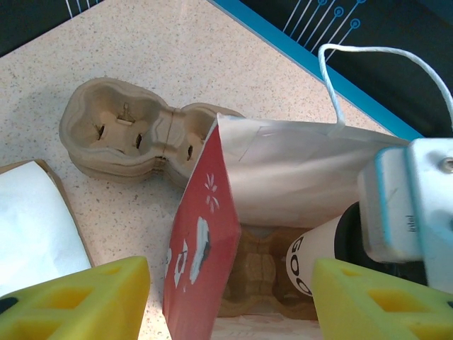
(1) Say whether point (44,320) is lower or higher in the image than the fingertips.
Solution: lower
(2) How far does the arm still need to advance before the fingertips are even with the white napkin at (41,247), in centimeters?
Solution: 14.8
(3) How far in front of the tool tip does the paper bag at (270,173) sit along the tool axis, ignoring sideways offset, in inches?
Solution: 4.4
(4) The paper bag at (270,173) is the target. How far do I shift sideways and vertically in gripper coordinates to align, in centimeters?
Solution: 2.9 right, 2.2 down
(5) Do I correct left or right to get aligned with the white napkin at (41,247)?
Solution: left
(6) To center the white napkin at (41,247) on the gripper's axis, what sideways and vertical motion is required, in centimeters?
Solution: 20.0 left, 13.2 down
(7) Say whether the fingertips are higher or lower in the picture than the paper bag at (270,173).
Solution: lower
